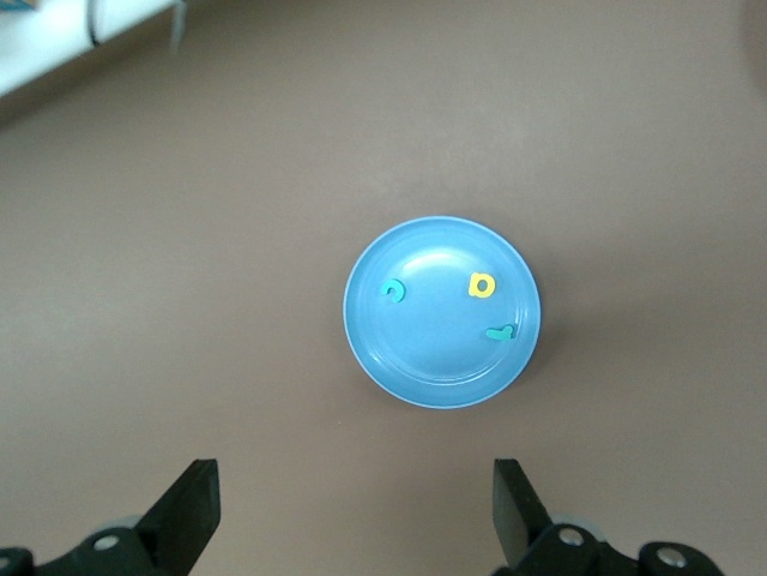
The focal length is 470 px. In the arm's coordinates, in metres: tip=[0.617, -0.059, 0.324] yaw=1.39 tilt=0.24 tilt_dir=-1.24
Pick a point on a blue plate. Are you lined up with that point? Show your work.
Blue plate: at (432, 353)
Spot straight below the gripper: (442, 288)
Offset right in the picture: about -0.011 m
Offset up in the picture: about -0.068 m
Picture right, in the arm's axes = (cos(yaw), sin(yaw)) = (cos(1.39), sin(1.39)) = (0.180, 0.984)
Picture up, in the arm's axes = (-sin(yaw), cos(yaw)) = (-0.984, 0.180)
Move = offset right * picture right + offset up * picture up = -0.011 * (0.180, 0.984) + (-0.068) * (-0.984, 0.180) = (0.065, -0.023) m
New position = tip + move = (0.617, -0.059) + (0.065, -0.023) = (0.682, -0.082) m
Length of the move = sqrt(0.065^2 + (-0.023)^2) = 0.069 m
Lined up (within 0.02 m)? 0.069 >= 0.02, so no
